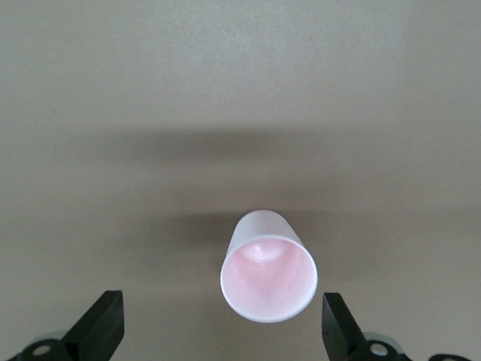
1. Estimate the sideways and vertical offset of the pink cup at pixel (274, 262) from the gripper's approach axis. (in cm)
3.8 cm to the right, then 4.0 cm down
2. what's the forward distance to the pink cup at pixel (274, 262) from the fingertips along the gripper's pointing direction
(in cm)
approx. 16.3 cm
